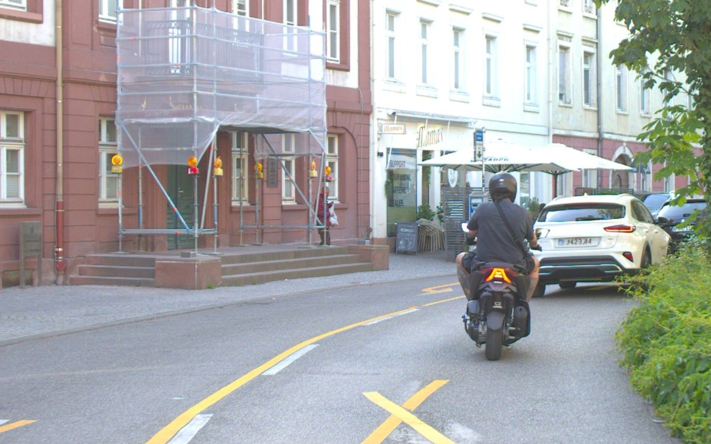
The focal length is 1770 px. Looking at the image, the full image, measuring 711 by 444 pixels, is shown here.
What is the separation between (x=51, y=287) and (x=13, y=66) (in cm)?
379

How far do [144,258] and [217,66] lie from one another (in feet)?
12.0

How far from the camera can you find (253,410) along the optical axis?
12495 mm

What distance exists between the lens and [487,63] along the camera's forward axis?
168ft

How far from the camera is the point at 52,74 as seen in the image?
30.6 meters

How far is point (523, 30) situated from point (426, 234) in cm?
1138

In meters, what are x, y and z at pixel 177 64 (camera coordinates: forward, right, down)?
(34.04, -3.43, -3.02)

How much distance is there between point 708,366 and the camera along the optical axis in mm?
10537

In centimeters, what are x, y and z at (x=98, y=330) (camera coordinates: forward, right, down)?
(2162, -313, 132)

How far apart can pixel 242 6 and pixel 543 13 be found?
2116 cm

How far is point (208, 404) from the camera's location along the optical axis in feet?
43.2

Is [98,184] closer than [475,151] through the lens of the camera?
Yes

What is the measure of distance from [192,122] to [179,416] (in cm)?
1990

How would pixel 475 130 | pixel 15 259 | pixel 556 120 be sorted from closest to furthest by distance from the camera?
pixel 15 259 < pixel 475 130 < pixel 556 120

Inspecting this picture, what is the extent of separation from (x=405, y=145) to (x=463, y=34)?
5.40 metres

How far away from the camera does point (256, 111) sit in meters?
36.0

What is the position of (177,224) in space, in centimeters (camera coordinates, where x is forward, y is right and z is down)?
(3392, -340, 4)

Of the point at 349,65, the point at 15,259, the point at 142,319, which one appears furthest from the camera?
the point at 349,65

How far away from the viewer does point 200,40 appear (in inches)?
1255

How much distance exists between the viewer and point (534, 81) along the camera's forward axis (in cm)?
5519

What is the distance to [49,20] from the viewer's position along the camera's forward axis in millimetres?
30488

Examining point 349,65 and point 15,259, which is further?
point 349,65

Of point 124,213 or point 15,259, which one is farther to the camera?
point 124,213
